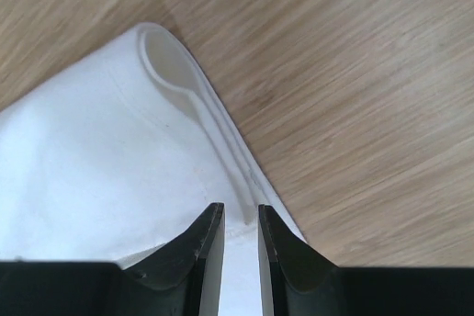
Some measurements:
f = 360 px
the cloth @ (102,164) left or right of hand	Left
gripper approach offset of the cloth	2.7 cm
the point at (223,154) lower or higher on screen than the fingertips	Higher
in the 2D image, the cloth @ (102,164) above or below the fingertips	Above
